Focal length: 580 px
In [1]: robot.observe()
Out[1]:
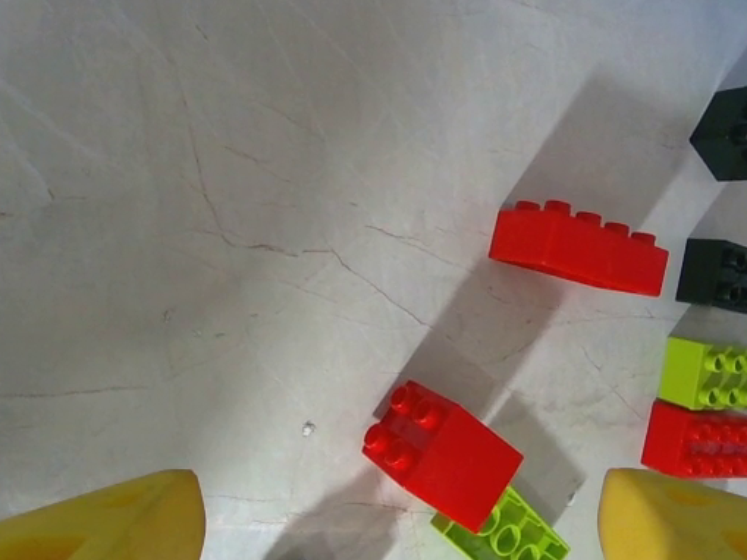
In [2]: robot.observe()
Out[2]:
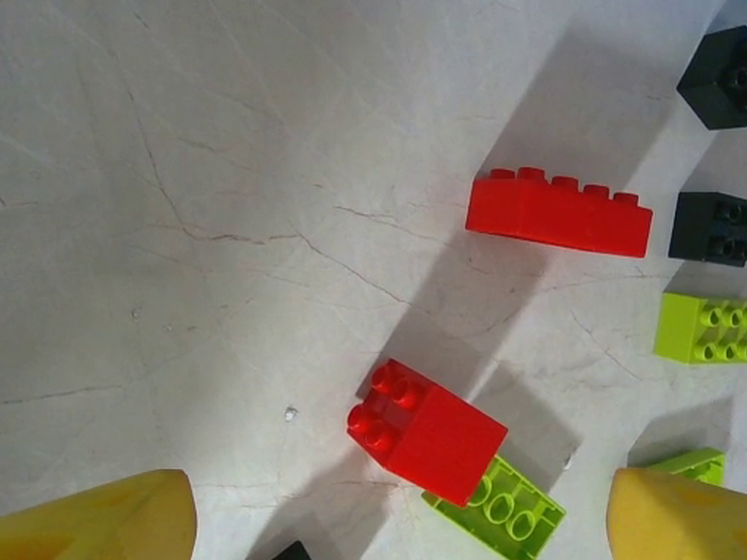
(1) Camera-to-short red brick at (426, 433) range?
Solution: I'd estimate 0.186 meters.
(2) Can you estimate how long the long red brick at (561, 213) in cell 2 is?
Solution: My estimate is 0.070 meters.
